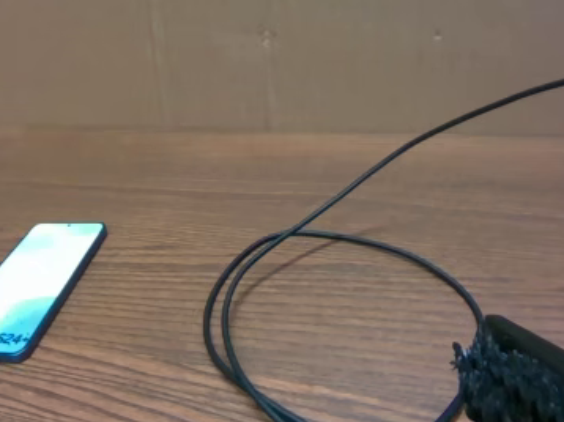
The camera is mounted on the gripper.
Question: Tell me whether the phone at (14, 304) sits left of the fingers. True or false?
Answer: True

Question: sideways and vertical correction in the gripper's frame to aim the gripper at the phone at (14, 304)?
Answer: Go 16.1 centimetres to the left and 19.4 centimetres down.

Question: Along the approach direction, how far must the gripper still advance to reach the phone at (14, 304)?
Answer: 22.9 centimetres along the approach axis.

